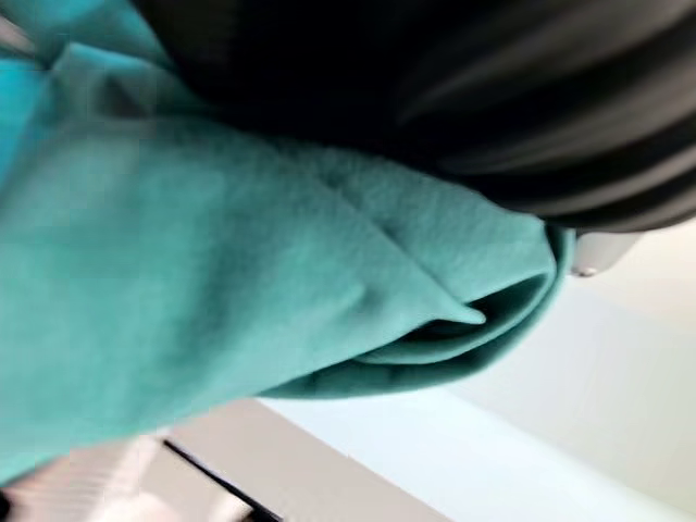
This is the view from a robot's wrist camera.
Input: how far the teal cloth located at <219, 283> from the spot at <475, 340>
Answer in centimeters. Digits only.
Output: 6.4
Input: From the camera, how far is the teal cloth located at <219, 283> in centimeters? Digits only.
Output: 7.0
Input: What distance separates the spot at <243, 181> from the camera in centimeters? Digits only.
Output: 6.8
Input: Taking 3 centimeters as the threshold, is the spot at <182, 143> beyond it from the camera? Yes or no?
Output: Yes.
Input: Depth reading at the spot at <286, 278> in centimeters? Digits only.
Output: 7.0
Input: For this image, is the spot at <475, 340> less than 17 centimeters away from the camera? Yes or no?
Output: Yes.
